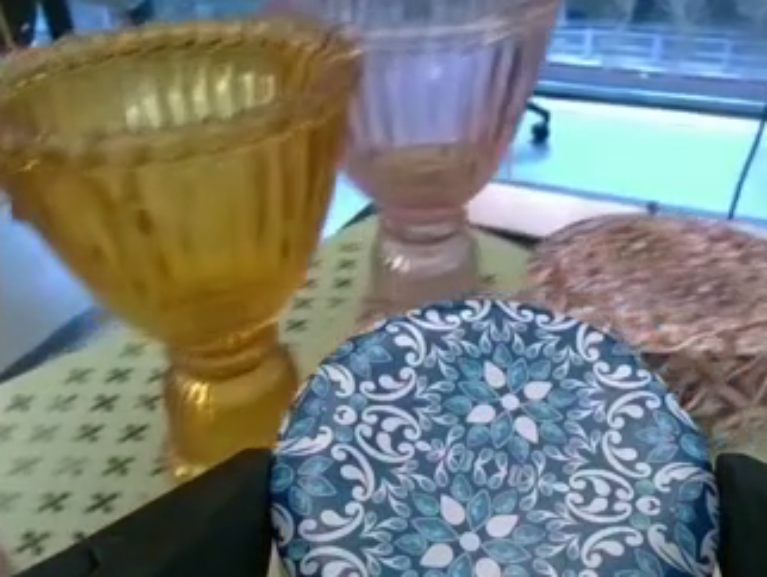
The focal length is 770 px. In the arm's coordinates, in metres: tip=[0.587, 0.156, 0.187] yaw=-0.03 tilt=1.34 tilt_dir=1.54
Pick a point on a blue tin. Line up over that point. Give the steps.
Blue tin: pixel (489, 509)
Where the gripper would land: (490, 485)
Gap right in the picture ≈ -0.002 m
Gap up in the picture ≈ -0.010 m
Picture right, in the arm's axes = (cos(yaw), sin(yaw)) = (cos(-0.03), sin(-0.03)) = (1.000, -0.030)
Picture up, in the arm's axes = (-sin(yaw), cos(yaw)) = (0.030, 1.000)
Move = gap right · picture right + gap up · picture up = -0.002 · (1.000, -0.030) + (-0.010) · (0.030, 1.000) = (-0.002, -0.010) m
Target = tip + move = (0.587, 0.156) + (-0.002, -0.010) = (0.585, 0.146) m
Length of the move = √((-0.002)² + (-0.010)²) = 0.010 m
Already lined up (within 0.02 m)? 0.010 < 0.02, so yes
